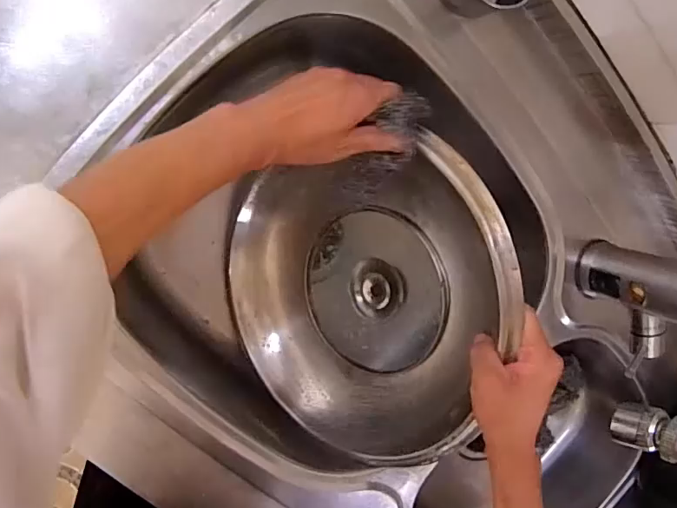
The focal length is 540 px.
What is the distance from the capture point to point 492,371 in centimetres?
37.4

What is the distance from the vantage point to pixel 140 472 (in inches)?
17.08

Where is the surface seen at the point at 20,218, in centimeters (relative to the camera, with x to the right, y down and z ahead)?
(-14.2, -1.6, 20.7)

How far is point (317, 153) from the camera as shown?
0.364 meters

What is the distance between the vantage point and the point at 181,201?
0.960 feet

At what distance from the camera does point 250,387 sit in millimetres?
586

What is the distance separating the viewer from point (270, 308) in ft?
1.790

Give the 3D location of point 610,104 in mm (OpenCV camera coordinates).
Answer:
(265, -149, 465)

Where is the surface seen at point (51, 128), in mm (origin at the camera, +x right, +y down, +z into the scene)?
(-228, -98, 373)

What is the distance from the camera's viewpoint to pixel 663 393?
0.576 m

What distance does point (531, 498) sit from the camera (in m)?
0.355

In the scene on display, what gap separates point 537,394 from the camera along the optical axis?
360mm
